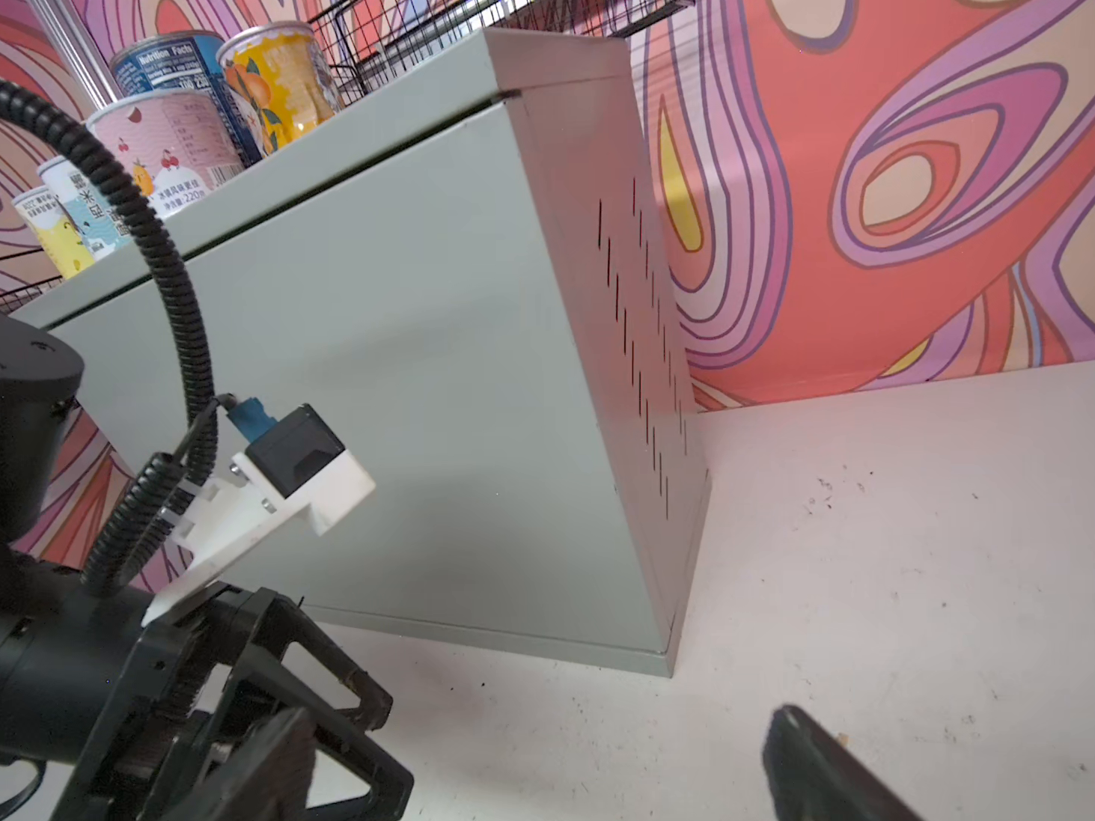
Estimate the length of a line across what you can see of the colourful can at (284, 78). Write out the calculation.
Physical size ≈ 6.3 cm
Edges: (237, 102), (324, 59)
Size in the image = sqrt((324 - 237)^2 + (102 - 59)^2) = 97 px
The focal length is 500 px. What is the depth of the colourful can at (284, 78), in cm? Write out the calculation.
Depth = focal length * physical size / size in the image = 500 * 6.3 / 97 = 32.5 cm
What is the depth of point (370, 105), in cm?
22.0
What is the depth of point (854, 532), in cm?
39.3
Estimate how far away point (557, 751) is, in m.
0.328
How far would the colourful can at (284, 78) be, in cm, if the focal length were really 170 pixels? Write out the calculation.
Depth = focal length * physical size / size in the image = 170 * 6.3 / 97 = 11.0 cm
